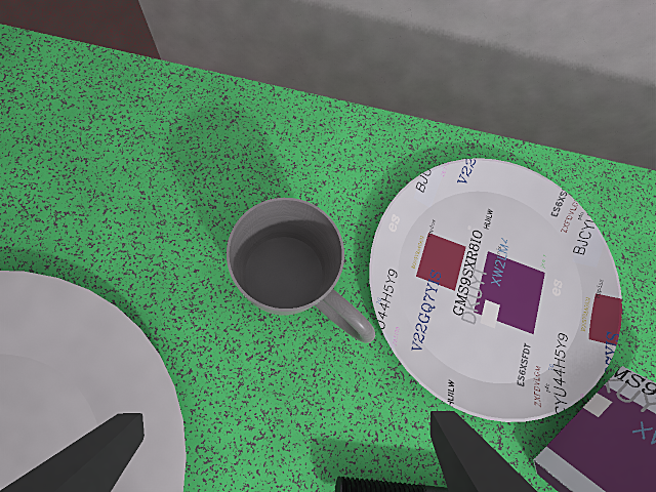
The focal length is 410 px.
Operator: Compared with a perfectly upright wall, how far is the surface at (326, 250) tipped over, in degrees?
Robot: 5 degrees
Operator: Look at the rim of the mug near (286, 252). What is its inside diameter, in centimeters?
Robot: 6.7 centimeters
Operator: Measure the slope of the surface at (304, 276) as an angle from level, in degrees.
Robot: 0 degrees
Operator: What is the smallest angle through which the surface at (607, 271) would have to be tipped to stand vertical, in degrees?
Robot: 62 degrees
